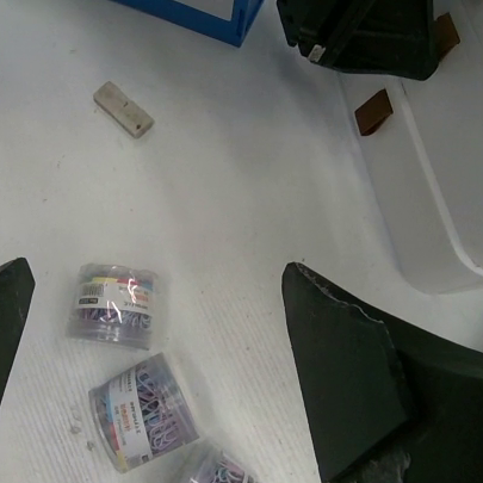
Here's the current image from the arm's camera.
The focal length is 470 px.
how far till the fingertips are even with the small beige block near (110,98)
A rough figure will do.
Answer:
Approx. 25 cm
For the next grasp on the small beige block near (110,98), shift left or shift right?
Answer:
Left
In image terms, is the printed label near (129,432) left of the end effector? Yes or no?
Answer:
Yes
